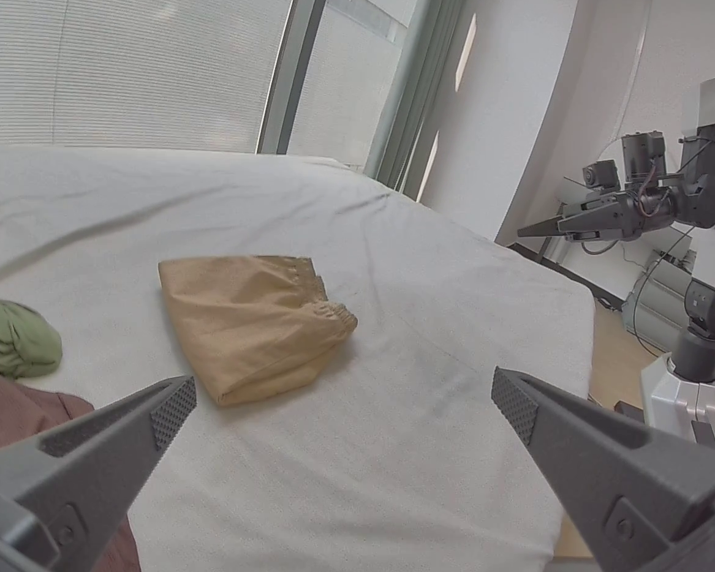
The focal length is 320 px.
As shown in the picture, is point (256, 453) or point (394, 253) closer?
point (256, 453)

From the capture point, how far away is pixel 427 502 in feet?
1.025

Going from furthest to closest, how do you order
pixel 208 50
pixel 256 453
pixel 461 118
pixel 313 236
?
pixel 461 118 → pixel 208 50 → pixel 313 236 → pixel 256 453

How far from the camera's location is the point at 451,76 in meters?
1.878

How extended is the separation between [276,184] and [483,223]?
1.565 m

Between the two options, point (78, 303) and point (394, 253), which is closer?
point (78, 303)

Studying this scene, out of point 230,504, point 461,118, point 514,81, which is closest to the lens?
point 230,504

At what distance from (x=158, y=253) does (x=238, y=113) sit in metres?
1.110

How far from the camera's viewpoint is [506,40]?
5.169 feet

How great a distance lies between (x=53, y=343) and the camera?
0.271 meters

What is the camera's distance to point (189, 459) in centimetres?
27.4

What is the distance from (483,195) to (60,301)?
7.234 feet

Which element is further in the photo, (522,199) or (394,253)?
(522,199)

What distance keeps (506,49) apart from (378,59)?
895mm

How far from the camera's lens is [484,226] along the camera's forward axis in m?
2.082

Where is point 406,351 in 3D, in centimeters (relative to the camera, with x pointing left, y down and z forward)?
(-7.9, 10.7, 51.7)

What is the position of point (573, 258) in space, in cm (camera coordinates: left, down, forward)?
(-176.9, -16.1, 233.6)

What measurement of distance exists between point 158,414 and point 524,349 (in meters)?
0.670

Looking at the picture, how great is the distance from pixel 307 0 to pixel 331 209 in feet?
3.549

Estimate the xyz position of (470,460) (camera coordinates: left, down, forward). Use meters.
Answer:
(-0.139, 0.220, 0.370)

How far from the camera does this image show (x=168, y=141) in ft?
3.649

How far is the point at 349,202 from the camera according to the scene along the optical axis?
1.081 m

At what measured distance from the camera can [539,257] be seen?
236.2 centimetres
